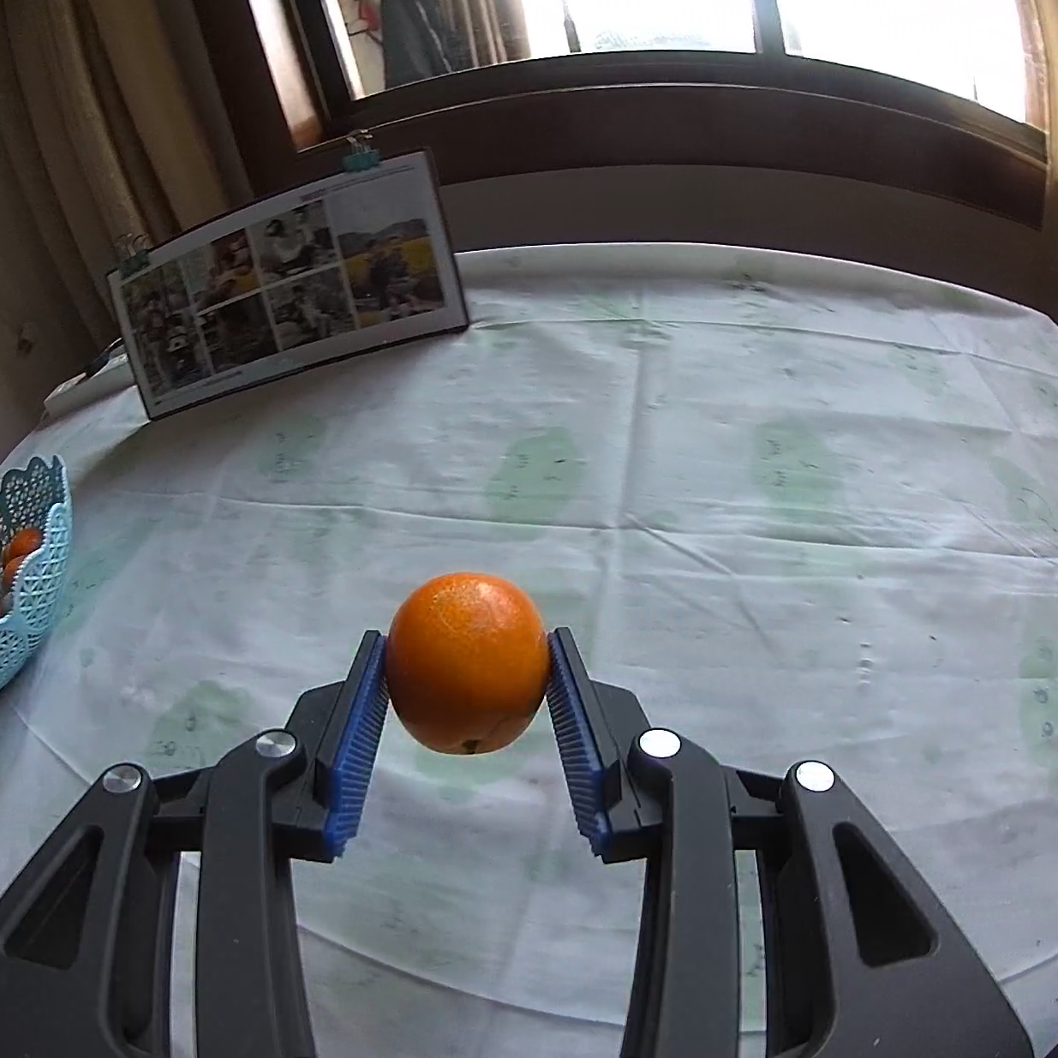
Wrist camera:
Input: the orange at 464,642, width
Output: About 1.4 inches
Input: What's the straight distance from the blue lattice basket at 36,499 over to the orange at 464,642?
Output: About 14.6 inches
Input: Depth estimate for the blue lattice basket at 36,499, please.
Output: About 11.6 inches
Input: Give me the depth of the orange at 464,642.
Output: About 4.0 inches
